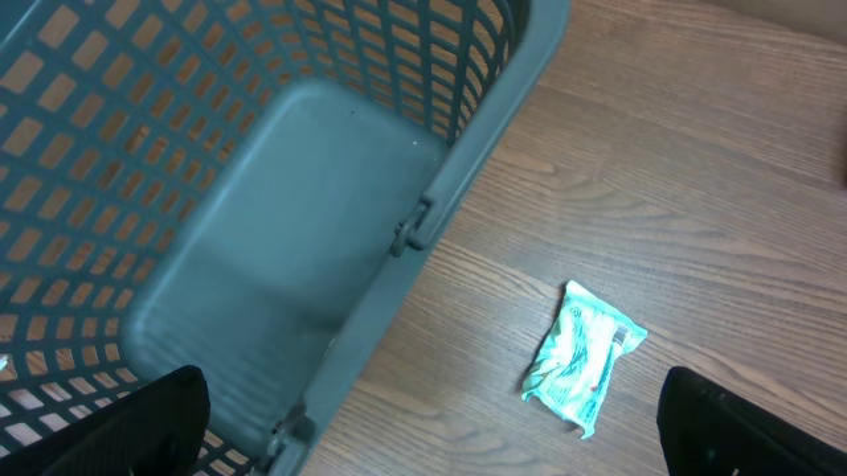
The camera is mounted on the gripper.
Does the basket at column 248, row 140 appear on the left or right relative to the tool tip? With respect to the fingers, the basket at column 248, row 140 is located on the left.
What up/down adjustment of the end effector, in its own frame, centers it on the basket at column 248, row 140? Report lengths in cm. The up/down offset of the basket at column 248, row 140 from the tool axis, in the gripper's own frame, is 3.6 centimeters down.
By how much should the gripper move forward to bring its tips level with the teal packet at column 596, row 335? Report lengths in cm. The forward offset of the teal packet at column 596, row 335 from the gripper's fingertips along the approach axis is 25.3 centimeters.
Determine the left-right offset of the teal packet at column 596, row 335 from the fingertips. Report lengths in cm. The lateral move that lines the hand up with the teal packet at column 596, row 335 is 16.1 centimeters right.
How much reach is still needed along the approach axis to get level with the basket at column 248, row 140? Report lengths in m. Measured along the approach axis, the fingertips are short of the basket at column 248, row 140 by 0.396 meters.
